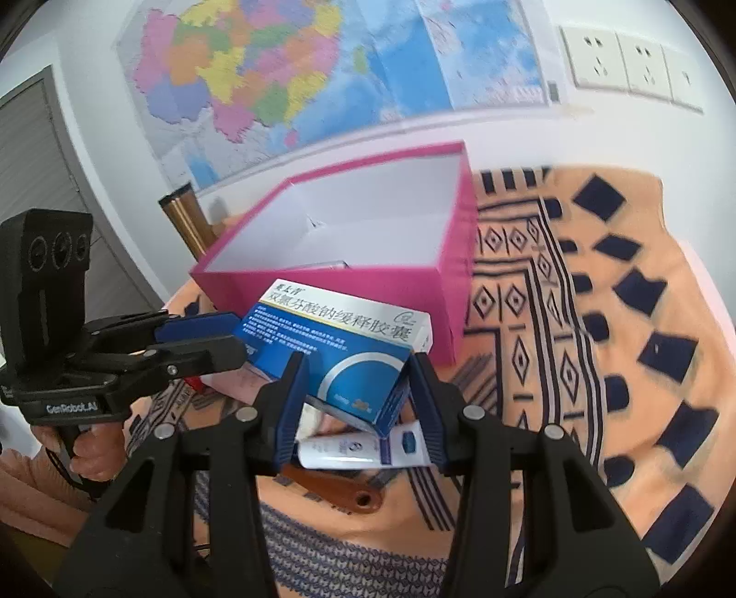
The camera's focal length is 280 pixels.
Input: Say whether the point at x=240, y=242 sits closer to the lens than the brown handle located at x=340, y=492 does. Reply YES or NO.
Output: NO
Input: I need to know: is the point at x=394, y=127 over 200 millimeters from the camera? Reply YES or NO.
Output: YES
Input: Using depth, how far is the point at x=350, y=343 from the smooth white tube located at x=363, y=449 in mm?
Output: Approximately 97 millimeters
